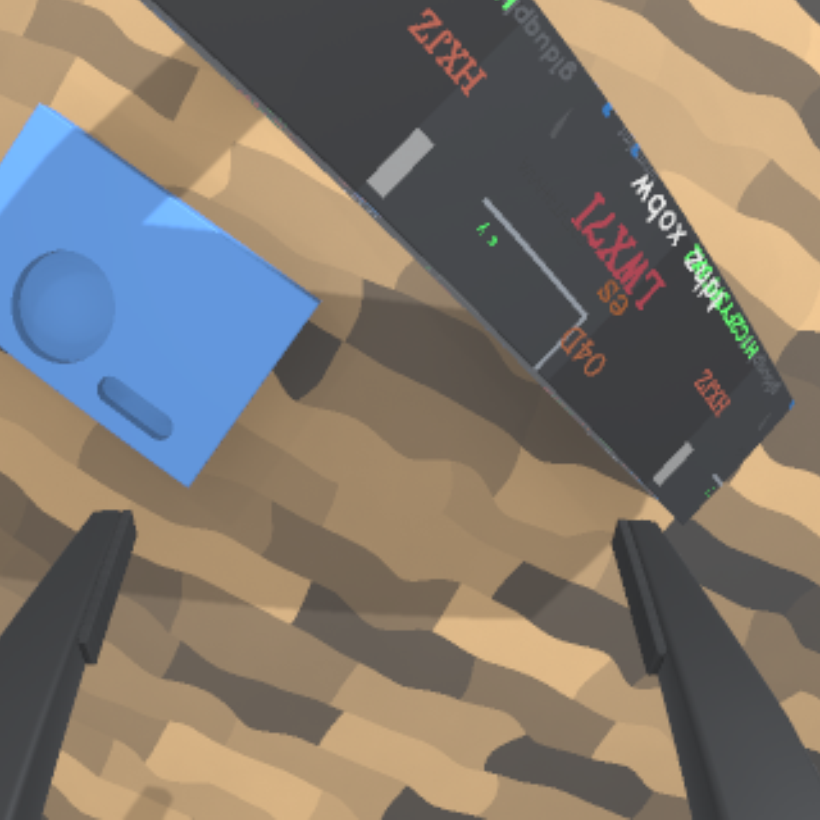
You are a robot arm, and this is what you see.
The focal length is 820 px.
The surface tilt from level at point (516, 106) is 27 deg.
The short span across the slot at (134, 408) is 0.9 cm.
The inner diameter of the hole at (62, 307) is 3.7 cm.
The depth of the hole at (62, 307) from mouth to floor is 0.7 cm.
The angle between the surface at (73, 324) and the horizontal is 0 deg.
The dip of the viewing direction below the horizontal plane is 78 deg.
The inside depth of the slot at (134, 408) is 0.6 cm.
